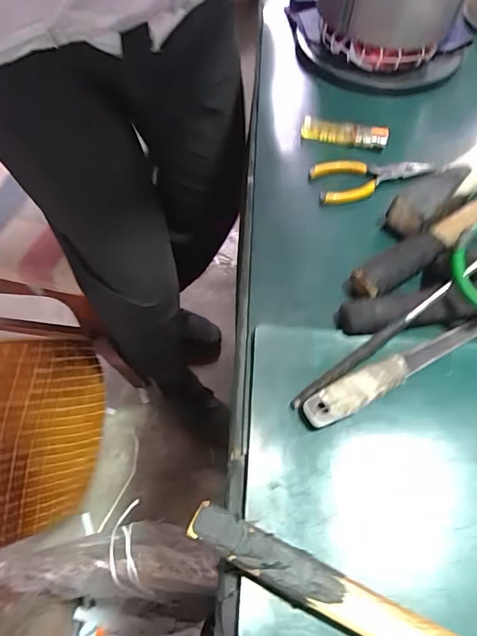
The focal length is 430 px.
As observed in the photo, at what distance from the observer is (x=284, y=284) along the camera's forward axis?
1.183 ft

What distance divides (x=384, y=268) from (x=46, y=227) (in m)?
0.516

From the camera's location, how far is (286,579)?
23.0cm

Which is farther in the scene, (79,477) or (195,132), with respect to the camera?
(79,477)

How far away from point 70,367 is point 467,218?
67.8cm

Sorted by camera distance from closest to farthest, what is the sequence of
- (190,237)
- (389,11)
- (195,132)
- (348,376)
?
(348,376)
(389,11)
(195,132)
(190,237)

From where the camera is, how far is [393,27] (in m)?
0.452

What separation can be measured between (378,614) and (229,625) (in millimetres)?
80

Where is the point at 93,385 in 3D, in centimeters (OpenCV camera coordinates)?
(-28.1, 13.1, 84.0)

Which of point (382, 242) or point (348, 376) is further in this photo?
point (382, 242)

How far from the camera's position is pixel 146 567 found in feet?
1.648

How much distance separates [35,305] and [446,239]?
3.712 feet

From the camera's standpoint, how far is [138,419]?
1.048 m

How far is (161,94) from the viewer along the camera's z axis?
53.8 cm

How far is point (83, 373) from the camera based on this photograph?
2.686 ft

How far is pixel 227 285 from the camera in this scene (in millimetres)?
1251

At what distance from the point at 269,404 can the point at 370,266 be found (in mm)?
133

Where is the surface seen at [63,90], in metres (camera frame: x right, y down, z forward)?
(-0.185, -0.240, 0.458)

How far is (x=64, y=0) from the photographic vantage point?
0.861 feet

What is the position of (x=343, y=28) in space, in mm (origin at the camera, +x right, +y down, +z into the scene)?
(112, -309, 462)

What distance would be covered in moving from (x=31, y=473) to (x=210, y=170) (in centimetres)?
60.1

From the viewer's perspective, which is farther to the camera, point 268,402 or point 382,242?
point 382,242

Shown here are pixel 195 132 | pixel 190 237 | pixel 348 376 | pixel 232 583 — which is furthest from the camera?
pixel 190 237
